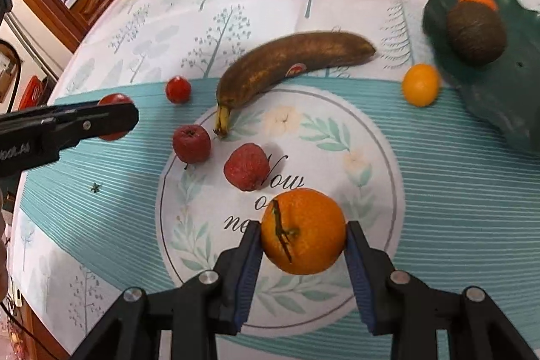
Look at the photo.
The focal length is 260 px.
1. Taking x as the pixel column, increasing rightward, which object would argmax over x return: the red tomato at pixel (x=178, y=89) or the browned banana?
the browned banana
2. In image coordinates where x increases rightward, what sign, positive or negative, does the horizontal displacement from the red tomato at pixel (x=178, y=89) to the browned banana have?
positive
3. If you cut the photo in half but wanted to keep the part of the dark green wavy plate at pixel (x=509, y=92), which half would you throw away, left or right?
left
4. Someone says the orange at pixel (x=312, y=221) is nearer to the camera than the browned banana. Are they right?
yes
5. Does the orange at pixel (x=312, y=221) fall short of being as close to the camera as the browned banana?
no
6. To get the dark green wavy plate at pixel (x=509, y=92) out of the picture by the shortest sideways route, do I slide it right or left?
right
